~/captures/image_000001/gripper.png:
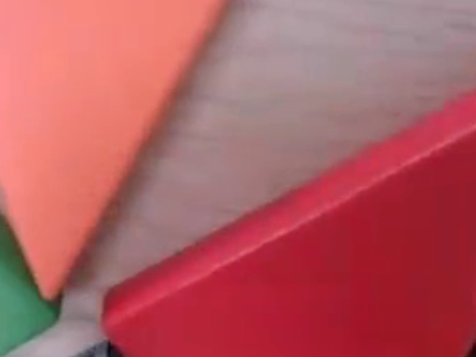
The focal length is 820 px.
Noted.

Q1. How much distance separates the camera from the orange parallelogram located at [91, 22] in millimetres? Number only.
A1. 94

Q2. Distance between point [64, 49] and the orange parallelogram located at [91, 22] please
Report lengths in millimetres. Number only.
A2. 5

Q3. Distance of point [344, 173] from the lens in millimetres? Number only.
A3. 105

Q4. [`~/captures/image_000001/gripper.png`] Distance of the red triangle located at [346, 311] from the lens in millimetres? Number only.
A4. 111

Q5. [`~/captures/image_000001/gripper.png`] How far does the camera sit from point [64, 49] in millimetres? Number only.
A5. 95

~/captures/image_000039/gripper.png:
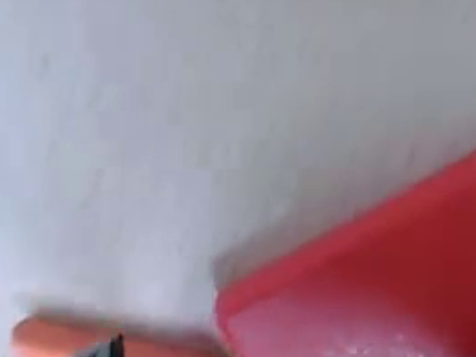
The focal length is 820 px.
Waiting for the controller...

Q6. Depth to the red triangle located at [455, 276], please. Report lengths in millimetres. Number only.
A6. 121

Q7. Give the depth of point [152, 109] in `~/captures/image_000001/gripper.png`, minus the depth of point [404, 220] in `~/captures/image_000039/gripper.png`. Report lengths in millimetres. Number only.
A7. -21

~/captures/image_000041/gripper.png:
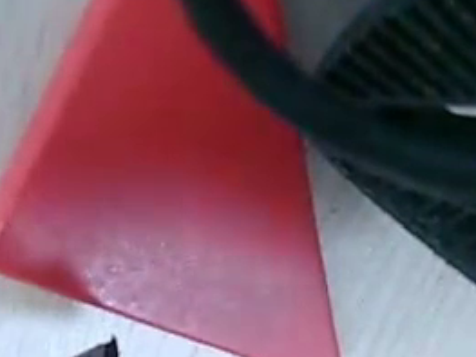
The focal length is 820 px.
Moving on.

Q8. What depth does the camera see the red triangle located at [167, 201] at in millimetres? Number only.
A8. 124

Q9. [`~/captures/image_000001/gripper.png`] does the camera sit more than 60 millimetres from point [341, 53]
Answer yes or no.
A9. yes

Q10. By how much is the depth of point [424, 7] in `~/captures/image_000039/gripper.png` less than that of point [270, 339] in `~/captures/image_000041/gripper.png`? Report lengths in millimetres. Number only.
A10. 31

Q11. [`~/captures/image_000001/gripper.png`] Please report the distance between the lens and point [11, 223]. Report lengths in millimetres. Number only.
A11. 107

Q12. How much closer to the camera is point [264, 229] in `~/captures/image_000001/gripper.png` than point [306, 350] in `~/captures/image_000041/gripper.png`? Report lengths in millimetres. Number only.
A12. 39

